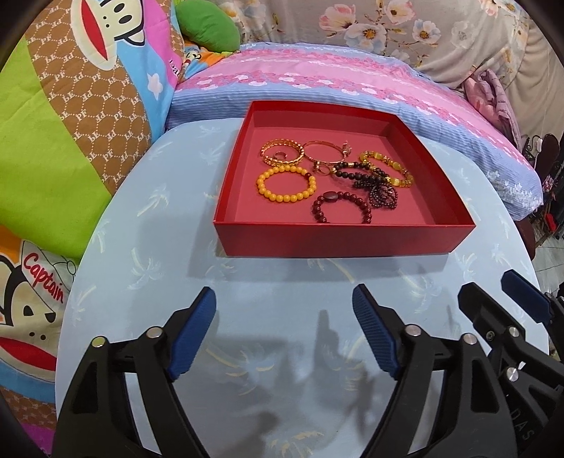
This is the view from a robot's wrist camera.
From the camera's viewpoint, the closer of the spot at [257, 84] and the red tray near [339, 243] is the red tray near [339, 243].
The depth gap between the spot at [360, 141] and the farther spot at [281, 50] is 379 mm.
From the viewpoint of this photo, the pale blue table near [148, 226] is 205 mm away.
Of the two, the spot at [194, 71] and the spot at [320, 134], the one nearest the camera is the spot at [320, 134].
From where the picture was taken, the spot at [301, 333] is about 150 mm away.
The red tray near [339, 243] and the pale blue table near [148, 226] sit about 195 mm from each other.
